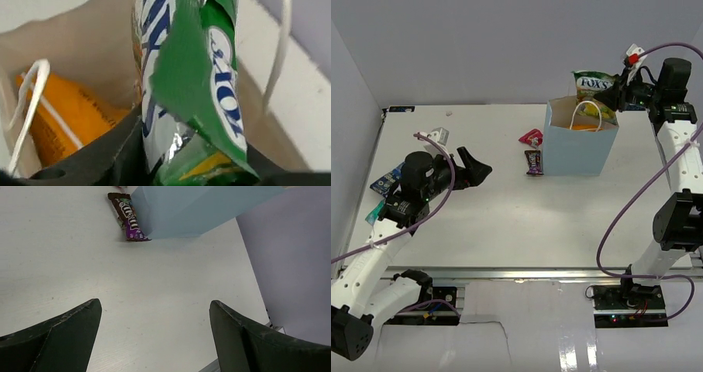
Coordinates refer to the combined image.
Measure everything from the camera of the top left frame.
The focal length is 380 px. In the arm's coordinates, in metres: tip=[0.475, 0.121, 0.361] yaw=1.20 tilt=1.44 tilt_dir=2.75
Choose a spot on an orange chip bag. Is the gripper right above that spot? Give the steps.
Orange chip bag: pixel (63, 117)
Going straight down, the gripper lands at: (177, 106)
Offset right in the picture ≈ -0.083 m
Offset up in the picture ≈ 0.065 m (as if seen from straight overhead; perspective puts the point's pixel below the landing spot)
Picture right, in the arm's axes = (cos(yaw), sin(yaw)) = (cos(1.20), sin(1.20)) = (0.362, 0.932)
Picture up, in the arm's axes = (-sin(yaw), cos(yaw)) = (-0.932, 0.362)
Move = offset right × picture right + offset up × picture up = -0.083 × (0.362, 0.932) + 0.065 × (-0.932, 0.362) = (-0.091, -0.054) m
New position = tip + move = (0.475, 0.121) + (-0.091, -0.054) = (0.384, 0.067) m
Length of the move = √((-0.091)² + (-0.054)²) = 0.106 m
Lined up (within 0.02 m)? 0.106 ≥ 0.02, so no
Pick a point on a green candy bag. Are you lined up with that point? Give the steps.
Green candy bag: pixel (183, 50)
Going straight down, the gripper lands at: (177, 106)
Offset right in the picture ≈ -0.005 m
Offset up in the picture ≈ -0.015 m (as if seen from straight overhead; perspective puts the point's pixel above the landing spot)
Picture right, in the arm's axes = (cos(yaw), sin(yaw)) = (cos(1.20), sin(1.20)) = (0.362, 0.932)
Picture up, in the arm's axes = (-sin(yaw), cos(yaw)) = (-0.932, 0.362)
Move = offset right × picture right + offset up × picture up = -0.005 × (0.362, 0.932) + (-0.015) × (-0.932, 0.362) = (0.012, -0.010) m
New position = tip + move = (0.475, 0.121) + (0.012, -0.010) = (0.487, 0.111) m
Length of the move = √(0.012² + (-0.010)²) = 0.016 m
Lined up (within 0.02 m)? 0.016 < 0.02, so yes
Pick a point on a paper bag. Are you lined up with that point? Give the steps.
Paper bag: pixel (68, 36)
Going straight down, the gripper lands at: (177, 106)
Offset right in the picture ≈ -0.073 m
Offset up in the picture ≈ 0.093 m
Picture right, in the arm's axes = (cos(yaw), sin(yaw)) = (cos(1.20), sin(1.20)) = (0.362, 0.932)
Picture up, in the arm's axes = (-sin(yaw), cos(yaw)) = (-0.932, 0.362)
Move = offset right × picture right + offset up × picture up = -0.073 × (0.362, 0.932) + 0.093 × (-0.932, 0.362) = (-0.113, -0.034) m
New position = tip + move = (0.475, 0.121) + (-0.113, -0.034) = (0.362, 0.087) m
Length of the move = √((-0.113)² + (-0.034)²) = 0.118 m
Lined up (within 0.02 m)? 0.118 ≥ 0.02, so no
